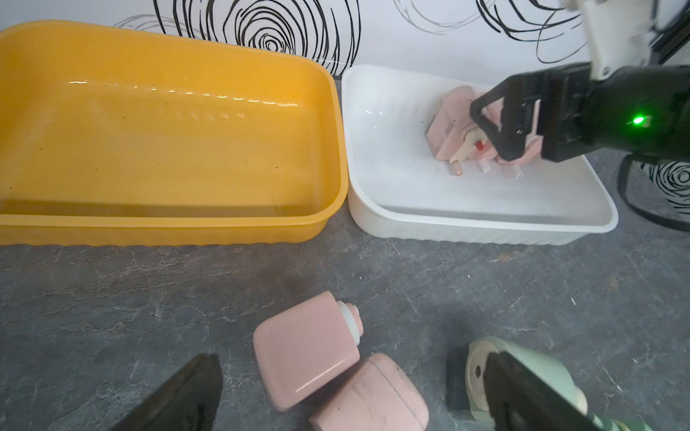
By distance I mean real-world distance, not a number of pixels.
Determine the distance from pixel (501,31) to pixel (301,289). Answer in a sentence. Going straight from pixel (501,31) to pixel (301,289) covers 555 millimeters.
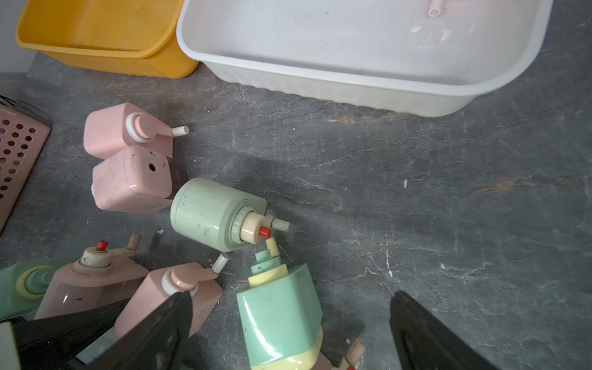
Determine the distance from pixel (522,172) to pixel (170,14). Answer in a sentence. Going straight from pixel (522,172) to pixel (170,14) covers 537 millimeters.
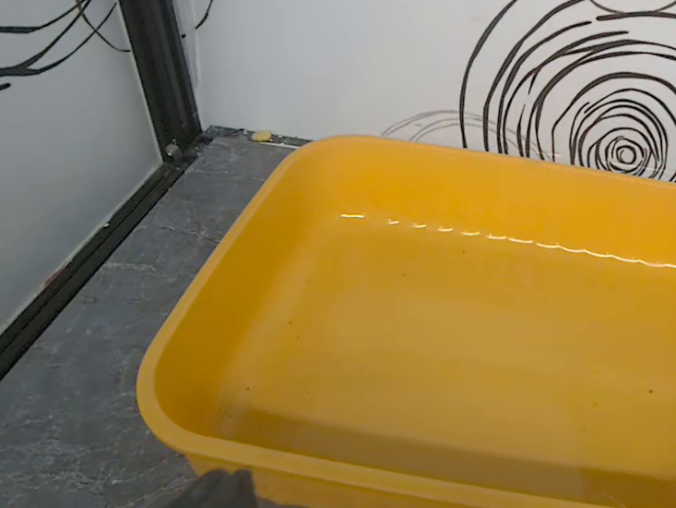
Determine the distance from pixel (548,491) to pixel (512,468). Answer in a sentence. Going straight from pixel (548,491) to pixel (512,468) covers 24 millimeters.
